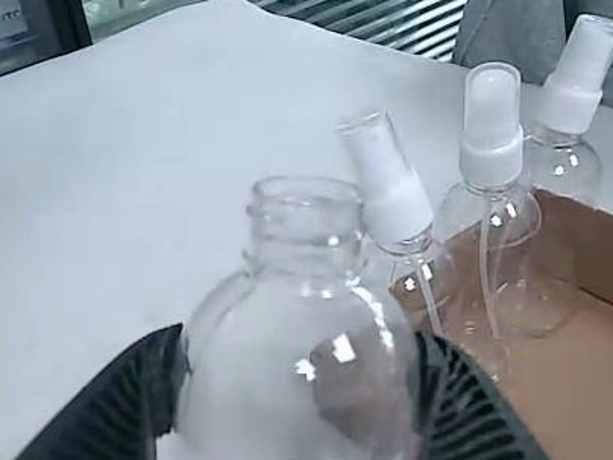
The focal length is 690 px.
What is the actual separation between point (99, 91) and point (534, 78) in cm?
37.7

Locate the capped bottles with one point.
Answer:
(493, 179)

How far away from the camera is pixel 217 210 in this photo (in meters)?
0.460

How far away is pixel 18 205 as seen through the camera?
18.80 inches

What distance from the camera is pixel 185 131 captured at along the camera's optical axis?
55.3 centimetres

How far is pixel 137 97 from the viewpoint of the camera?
2.003ft

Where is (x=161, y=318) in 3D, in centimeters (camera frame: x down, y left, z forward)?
(4.9, 8.0, 37.7)

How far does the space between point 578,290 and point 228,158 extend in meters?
0.263

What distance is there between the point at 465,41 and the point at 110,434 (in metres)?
0.538

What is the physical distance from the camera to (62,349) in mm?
363

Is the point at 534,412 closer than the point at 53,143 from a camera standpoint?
Yes

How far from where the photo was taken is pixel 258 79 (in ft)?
2.059

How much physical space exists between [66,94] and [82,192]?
18.2cm

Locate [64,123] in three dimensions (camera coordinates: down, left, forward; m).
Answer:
(-0.090, 0.205, 0.578)

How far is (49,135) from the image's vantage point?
56.1 cm

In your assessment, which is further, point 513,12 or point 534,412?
point 513,12

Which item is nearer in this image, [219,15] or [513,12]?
[513,12]

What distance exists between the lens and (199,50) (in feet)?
2.270
